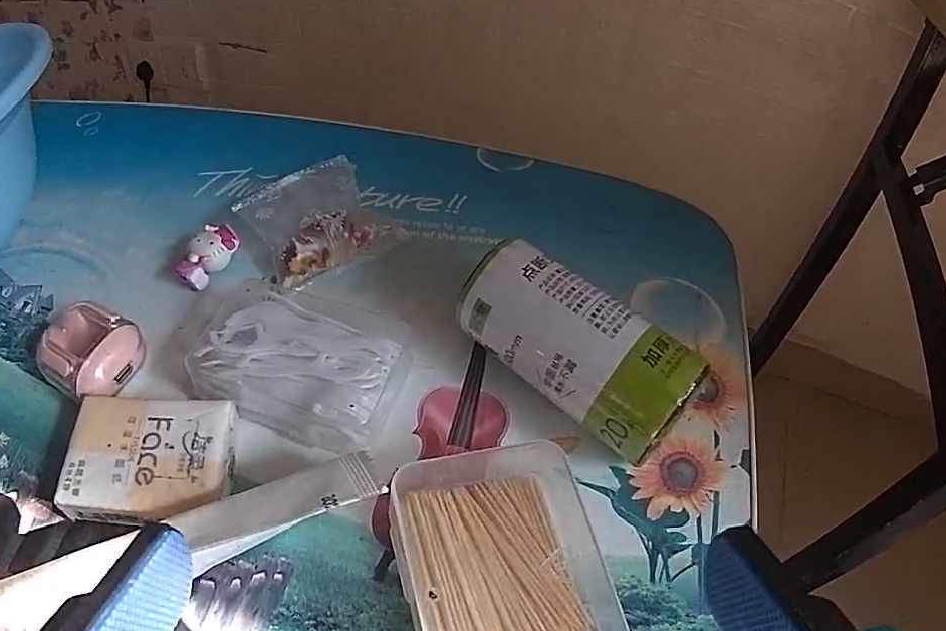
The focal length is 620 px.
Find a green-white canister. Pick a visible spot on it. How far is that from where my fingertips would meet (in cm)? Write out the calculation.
Where the fingertips would meet: at (450, 518), depth ≈ 12.9 cm
Green-white canister: at (580, 345), depth ≈ 21.7 cm
Forward = object depth - fingertip depth = 21.7 - 12.9 = 8.8 cm
Right of the fingertips ≈ 4.8 cm
Down from the fingertips ≈ -3.8 cm
Straight-line distance = √(forward² + right² + down²) = √(8.8² + 4.8² + (-3.8)²) = 10.7 cm
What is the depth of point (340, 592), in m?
0.199
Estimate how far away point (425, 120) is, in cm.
84.3
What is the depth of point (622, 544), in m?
0.215
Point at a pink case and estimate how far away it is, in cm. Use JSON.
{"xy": [89, 350], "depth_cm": 22.1}
